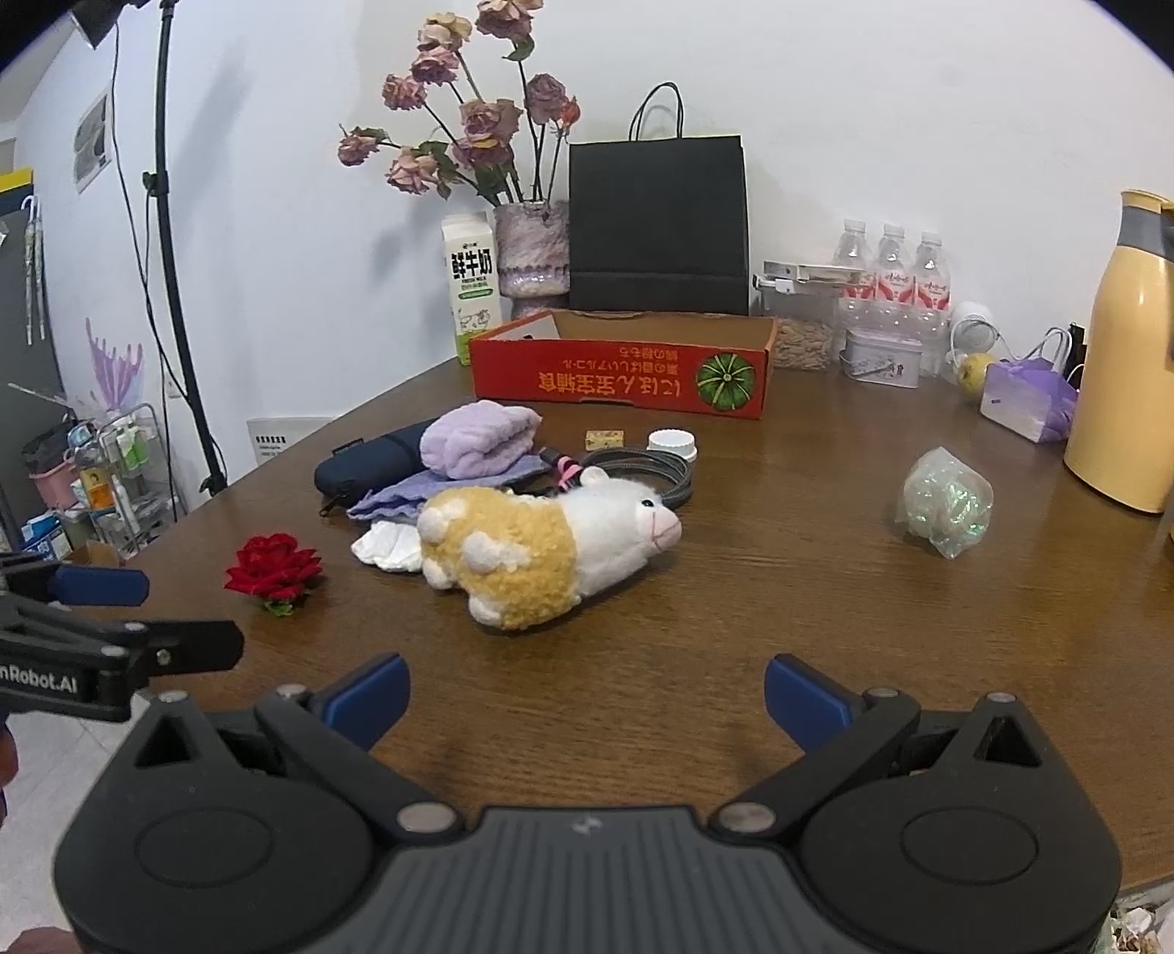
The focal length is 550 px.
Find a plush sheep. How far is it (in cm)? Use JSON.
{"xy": [527, 558], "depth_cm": 23.5}
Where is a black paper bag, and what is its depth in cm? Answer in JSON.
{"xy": [658, 210], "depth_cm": 64.1}
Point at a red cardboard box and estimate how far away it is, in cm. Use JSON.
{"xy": [650, 359], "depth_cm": 51.3}
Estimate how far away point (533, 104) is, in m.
0.541
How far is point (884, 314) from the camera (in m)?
0.660
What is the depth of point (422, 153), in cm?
59.2
